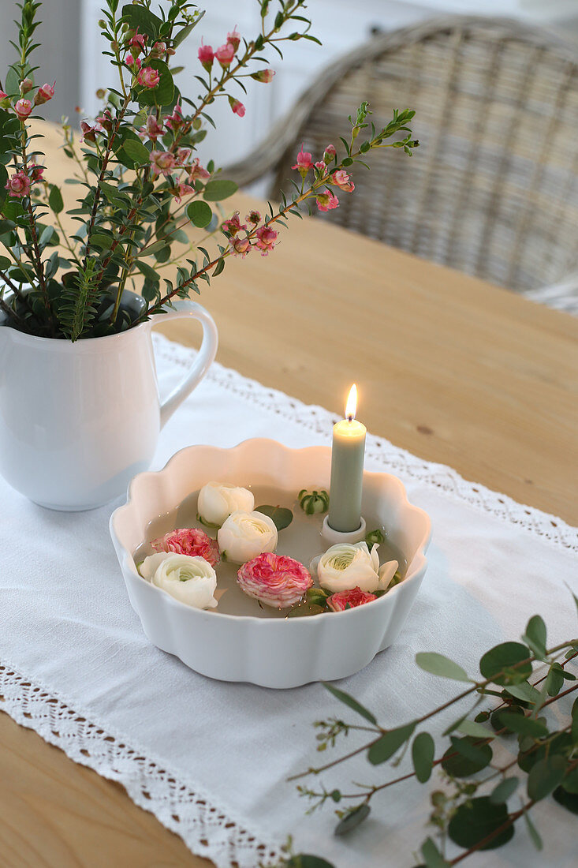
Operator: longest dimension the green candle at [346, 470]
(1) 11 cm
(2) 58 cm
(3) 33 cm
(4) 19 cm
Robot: (1)
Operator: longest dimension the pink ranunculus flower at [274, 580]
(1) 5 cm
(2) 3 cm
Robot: (1)
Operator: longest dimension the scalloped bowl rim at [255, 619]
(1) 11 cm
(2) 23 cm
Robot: (2)
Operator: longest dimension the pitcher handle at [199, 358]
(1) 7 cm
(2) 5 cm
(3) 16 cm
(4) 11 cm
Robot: (4)
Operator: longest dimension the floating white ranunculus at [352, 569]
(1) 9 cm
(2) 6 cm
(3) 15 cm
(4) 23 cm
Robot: (2)
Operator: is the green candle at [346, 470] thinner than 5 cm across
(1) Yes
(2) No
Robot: (1)
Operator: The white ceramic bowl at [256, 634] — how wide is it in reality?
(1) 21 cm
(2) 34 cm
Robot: (1)
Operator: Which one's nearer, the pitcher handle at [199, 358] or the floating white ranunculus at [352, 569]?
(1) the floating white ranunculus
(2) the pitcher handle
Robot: (1)
